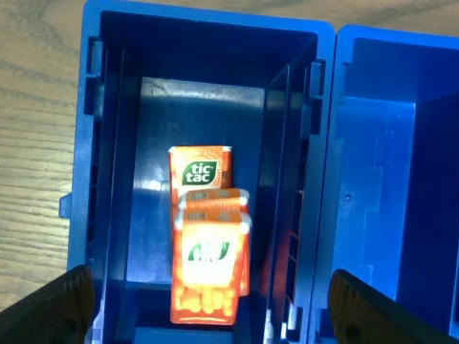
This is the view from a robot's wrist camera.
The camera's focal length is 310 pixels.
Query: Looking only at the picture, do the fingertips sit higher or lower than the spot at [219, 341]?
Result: higher
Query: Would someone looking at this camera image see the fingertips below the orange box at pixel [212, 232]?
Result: yes
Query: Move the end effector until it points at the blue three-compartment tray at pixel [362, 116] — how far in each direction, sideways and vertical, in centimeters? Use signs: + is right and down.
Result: (9.4, -1.8)
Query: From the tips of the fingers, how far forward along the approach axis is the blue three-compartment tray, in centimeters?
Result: 13.3
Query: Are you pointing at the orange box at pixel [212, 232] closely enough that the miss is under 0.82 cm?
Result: no
